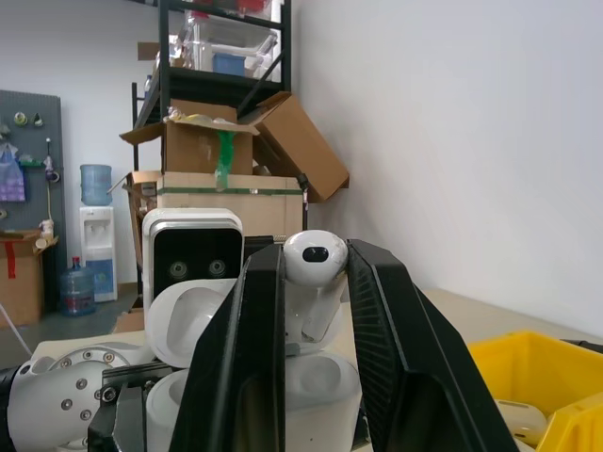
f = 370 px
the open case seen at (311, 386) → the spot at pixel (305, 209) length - 972 millimetres
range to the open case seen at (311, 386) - 111 millimetres
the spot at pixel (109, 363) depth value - 221 millimetres
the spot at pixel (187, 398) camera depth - 57 millimetres
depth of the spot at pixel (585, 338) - 601 millimetres
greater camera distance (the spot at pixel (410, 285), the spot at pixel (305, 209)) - the spot at pixel (305, 209)
